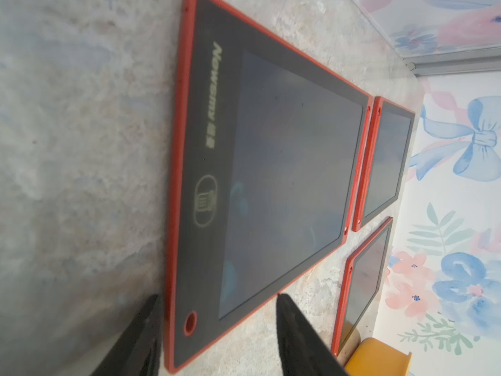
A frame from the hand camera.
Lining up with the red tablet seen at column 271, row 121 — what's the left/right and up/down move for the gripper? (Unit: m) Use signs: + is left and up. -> (-0.027, +0.053)
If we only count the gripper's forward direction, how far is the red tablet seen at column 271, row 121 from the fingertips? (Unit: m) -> 0.061
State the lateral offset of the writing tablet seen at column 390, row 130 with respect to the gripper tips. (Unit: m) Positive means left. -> -0.219
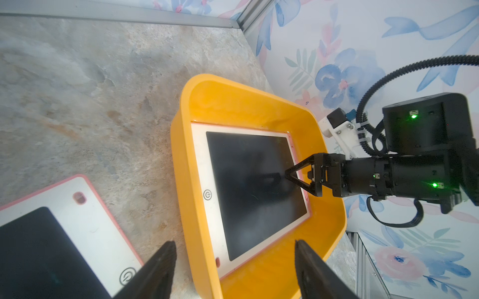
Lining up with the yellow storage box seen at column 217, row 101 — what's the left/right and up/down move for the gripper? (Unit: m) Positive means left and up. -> (+0.025, +0.045)
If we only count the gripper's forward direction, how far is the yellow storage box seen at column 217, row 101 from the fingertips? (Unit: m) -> 0.162
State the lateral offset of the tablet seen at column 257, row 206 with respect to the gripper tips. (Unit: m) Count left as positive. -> -0.035
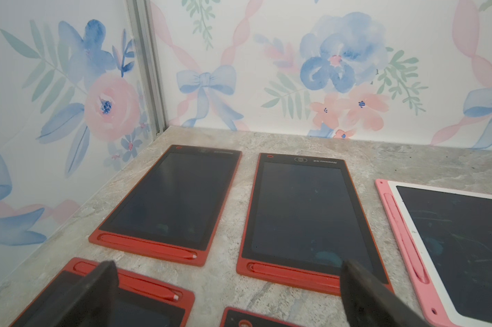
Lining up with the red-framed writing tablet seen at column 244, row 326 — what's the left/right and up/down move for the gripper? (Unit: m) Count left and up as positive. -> (-0.013, -0.126)
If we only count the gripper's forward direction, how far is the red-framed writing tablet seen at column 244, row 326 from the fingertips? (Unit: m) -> 0.042
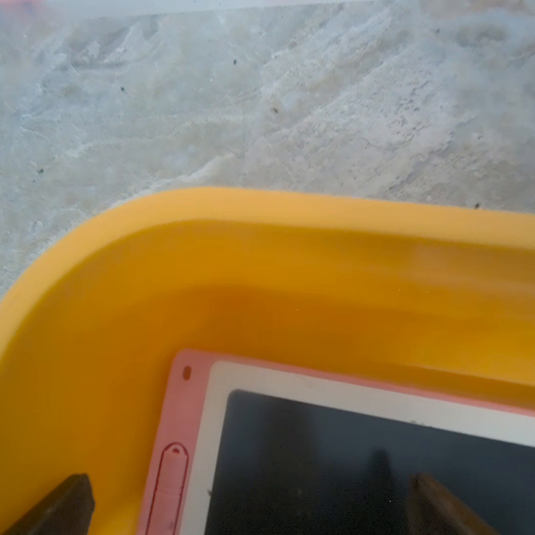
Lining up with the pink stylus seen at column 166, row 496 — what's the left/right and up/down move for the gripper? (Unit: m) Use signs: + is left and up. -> (+0.030, -0.026)
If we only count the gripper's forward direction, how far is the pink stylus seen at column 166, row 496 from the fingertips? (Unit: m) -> 0.015
